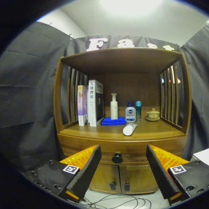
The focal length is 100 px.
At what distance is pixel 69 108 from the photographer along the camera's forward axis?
484 millimetres

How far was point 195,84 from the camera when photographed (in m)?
0.76

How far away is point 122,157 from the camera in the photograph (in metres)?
0.28

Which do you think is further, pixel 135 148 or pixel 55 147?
pixel 55 147

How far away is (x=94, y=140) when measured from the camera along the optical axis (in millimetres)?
321

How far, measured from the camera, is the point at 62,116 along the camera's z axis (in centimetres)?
92.3

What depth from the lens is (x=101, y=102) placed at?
601mm

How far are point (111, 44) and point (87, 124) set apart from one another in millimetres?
1306

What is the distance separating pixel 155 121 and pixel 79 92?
1.567ft

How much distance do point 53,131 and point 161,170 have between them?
972 mm

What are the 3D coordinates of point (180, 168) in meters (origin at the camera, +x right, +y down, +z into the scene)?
(0.063, 0.067, 0.045)

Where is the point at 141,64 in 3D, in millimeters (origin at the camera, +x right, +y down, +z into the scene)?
(192, -259, 461)

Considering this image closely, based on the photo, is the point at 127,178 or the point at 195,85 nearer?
the point at 127,178

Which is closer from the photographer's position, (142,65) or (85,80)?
(142,65)

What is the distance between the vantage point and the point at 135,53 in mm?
342

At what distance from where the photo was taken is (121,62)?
1.514ft

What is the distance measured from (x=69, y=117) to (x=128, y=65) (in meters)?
0.46
